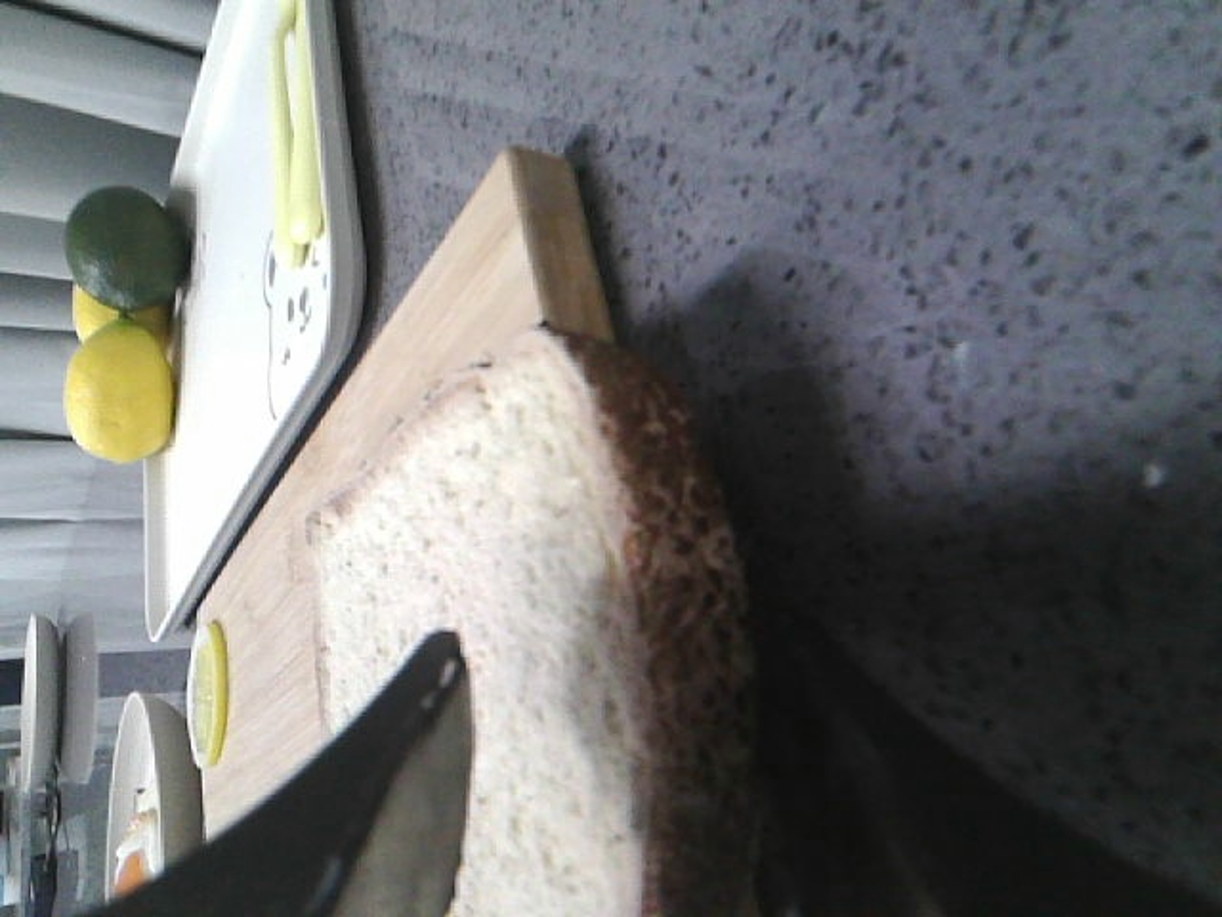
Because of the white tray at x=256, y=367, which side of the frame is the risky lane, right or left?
left
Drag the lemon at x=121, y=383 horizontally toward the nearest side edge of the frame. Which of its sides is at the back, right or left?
right
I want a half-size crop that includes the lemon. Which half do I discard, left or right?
right
